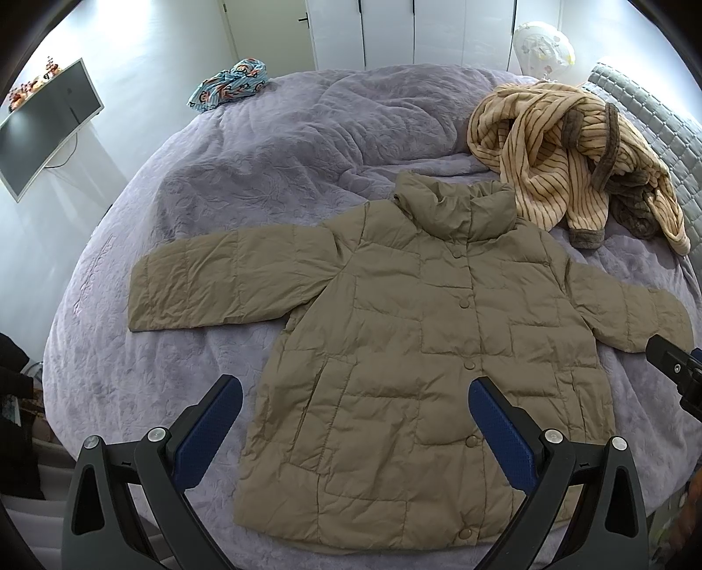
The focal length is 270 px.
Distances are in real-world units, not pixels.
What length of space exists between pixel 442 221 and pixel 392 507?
1.437 ft

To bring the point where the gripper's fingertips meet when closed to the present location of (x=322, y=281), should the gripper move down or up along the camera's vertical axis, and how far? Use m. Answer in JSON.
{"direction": "up", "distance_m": 0.062}

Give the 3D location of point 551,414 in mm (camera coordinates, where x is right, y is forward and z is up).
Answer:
(284, 285, -164)

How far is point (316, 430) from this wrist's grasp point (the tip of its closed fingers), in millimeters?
216

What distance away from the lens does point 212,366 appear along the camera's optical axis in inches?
14.83

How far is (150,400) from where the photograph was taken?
34.2 cm

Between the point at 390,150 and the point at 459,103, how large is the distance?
270mm

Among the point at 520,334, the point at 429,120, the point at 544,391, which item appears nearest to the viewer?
the point at 544,391

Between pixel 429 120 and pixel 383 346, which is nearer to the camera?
pixel 383 346

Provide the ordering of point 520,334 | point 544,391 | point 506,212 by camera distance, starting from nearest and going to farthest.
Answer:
point 544,391, point 520,334, point 506,212

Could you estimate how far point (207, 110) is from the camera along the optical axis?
935 millimetres

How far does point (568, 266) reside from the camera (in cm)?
39.9

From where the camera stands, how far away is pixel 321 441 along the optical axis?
0.960 ft

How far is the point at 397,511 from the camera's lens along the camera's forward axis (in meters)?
0.236

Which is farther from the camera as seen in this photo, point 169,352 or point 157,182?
point 157,182

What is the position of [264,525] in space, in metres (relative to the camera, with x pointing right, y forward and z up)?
(-0.106, 0.227, -0.271)

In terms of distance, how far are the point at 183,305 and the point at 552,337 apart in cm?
61.1

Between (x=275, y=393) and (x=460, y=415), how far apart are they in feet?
0.769

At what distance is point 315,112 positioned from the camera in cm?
66.6

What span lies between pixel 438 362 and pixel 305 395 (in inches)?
7.04

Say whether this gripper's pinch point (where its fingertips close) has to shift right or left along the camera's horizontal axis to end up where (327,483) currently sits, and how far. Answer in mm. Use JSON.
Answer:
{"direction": "left", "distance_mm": 29}

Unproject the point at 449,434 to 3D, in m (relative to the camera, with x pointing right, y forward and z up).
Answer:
(0.116, 0.283, -0.163)

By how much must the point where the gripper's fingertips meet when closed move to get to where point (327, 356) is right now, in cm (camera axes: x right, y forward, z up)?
(-3.3, 22.2, -4.1)

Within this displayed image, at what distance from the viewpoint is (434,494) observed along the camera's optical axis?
0.243 metres

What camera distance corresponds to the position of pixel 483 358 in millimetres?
343

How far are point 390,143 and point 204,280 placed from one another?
0.533 metres

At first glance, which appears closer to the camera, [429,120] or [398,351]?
[398,351]
